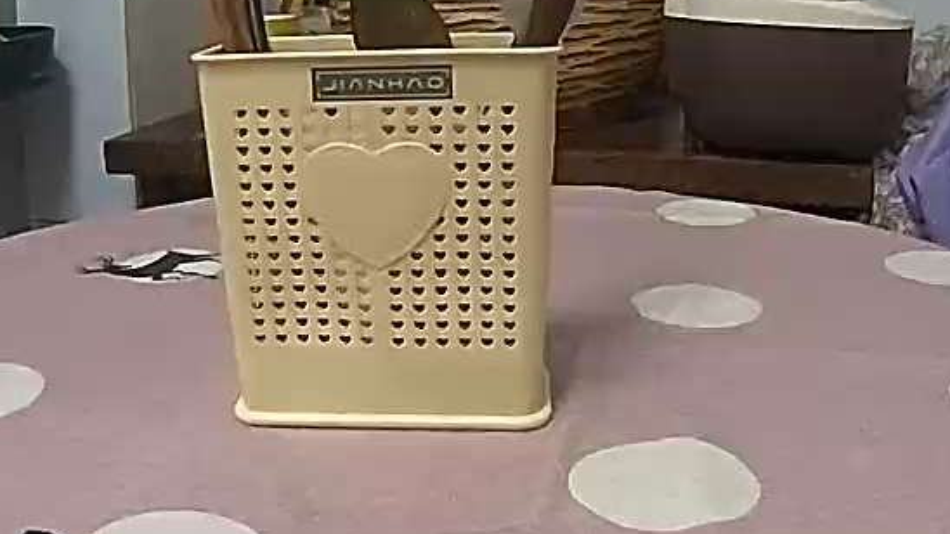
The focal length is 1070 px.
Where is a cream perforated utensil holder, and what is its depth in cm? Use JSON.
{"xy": [383, 189], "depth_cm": 41.0}
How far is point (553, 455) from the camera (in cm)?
41.5
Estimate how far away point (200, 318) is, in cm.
56.5
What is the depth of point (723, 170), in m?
0.967
